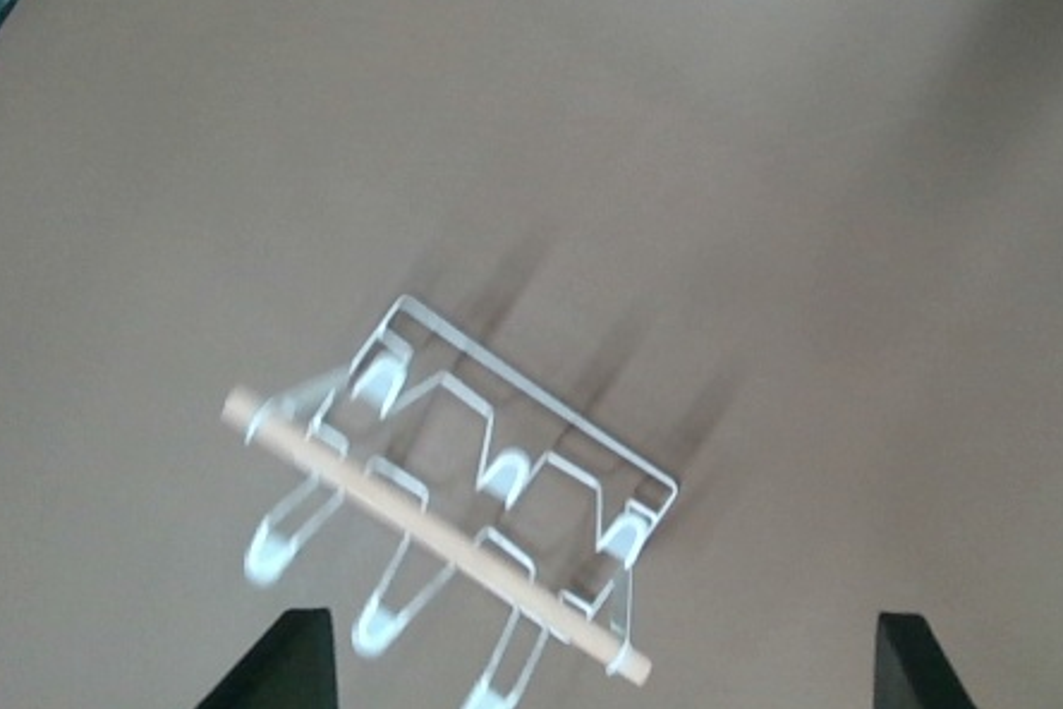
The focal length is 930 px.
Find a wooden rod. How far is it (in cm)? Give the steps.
Pixel: (276, 432)
Endpoints: (226, 400), (647, 676)
Apparent size = sqrt((647 - 226)**2 + (676 - 400)**2) = 503 px
True size ~ 25.2 cm
Depth = focal length * true size / apparent size = 930 * 25.2 / 503 = 46.6 cm
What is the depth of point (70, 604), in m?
0.625
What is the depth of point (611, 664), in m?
0.467
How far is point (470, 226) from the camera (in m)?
0.623
